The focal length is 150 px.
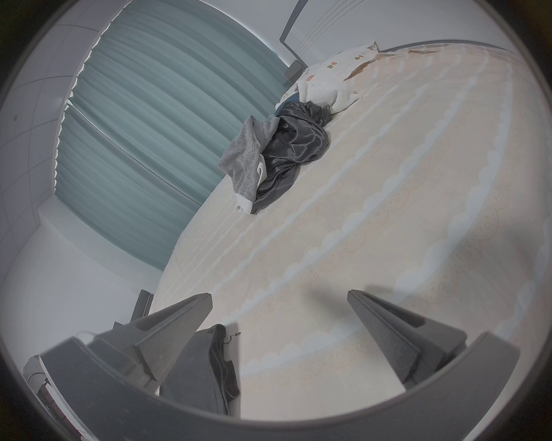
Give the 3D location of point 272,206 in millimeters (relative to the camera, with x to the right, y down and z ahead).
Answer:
(-5, -28, 280)

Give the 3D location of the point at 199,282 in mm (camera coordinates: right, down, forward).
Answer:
(-204, 163, 353)

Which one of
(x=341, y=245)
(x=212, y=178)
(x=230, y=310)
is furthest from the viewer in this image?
(x=212, y=178)

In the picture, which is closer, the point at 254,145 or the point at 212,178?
the point at 254,145

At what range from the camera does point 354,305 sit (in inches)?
3.21

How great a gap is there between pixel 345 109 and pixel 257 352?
482mm

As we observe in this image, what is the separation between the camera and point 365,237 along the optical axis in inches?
4.82

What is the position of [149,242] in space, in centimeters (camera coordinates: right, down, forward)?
(-189.6, 33.0, 181.9)

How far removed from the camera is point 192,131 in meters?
1.21

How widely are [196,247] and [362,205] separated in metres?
0.61

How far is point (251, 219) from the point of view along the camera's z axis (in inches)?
12.53

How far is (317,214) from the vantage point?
0.605 ft

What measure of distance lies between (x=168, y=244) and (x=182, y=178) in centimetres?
110.2

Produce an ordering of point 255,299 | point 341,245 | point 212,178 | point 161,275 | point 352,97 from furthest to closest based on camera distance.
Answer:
point 161,275
point 212,178
point 352,97
point 255,299
point 341,245

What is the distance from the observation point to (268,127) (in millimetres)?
311

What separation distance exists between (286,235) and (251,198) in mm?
127

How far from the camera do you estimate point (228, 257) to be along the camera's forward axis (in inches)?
11.88

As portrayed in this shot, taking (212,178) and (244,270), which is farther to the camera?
(212,178)

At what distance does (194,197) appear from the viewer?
161.3cm

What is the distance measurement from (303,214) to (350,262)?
0.10 m

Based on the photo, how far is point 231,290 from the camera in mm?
228

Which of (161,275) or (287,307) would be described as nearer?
(287,307)
